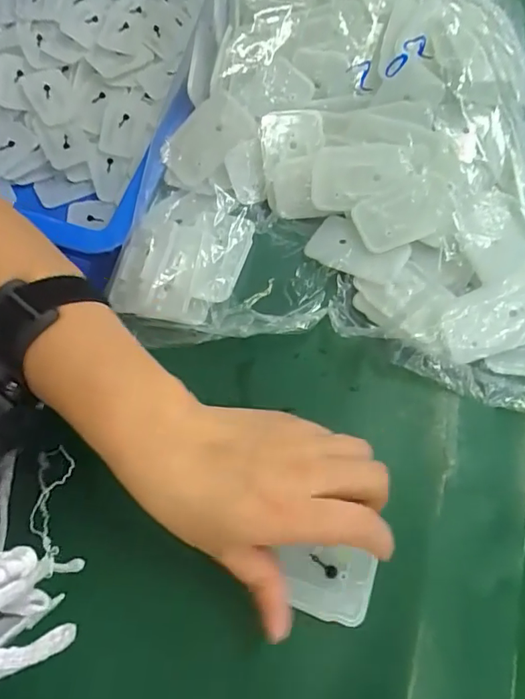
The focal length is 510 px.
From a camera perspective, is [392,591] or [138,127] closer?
[392,591]

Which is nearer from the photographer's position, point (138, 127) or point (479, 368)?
point (479, 368)

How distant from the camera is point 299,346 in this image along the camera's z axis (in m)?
0.323

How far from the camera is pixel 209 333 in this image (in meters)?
0.329

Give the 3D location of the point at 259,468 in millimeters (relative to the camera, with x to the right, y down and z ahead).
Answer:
(-1, 56, 239)

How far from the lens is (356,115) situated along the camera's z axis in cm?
34.9

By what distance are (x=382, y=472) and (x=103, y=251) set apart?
233 mm

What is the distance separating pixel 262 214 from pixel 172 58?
0.944ft

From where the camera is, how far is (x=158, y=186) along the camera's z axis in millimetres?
369

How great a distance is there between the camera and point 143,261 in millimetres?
347

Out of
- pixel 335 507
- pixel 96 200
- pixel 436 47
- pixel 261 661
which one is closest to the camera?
pixel 335 507

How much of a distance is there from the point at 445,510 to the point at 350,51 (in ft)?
0.982

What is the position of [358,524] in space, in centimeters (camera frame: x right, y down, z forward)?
(4.5, 8.2, 23.8)

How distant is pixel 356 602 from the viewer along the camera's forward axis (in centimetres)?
27.7

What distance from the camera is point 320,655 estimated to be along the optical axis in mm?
282

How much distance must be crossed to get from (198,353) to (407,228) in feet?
0.525

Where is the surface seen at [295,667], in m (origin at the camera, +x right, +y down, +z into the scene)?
(0.018, 0.173, 0.281)

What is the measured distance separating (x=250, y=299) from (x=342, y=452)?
0.128 m

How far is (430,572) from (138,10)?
0.609 metres

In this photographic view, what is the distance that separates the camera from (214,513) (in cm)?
23.6

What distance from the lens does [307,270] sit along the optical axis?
1.116 ft

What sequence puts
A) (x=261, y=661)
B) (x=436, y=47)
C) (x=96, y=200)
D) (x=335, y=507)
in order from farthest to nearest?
(x=96, y=200), (x=436, y=47), (x=261, y=661), (x=335, y=507)

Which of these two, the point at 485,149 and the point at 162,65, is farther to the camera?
the point at 162,65
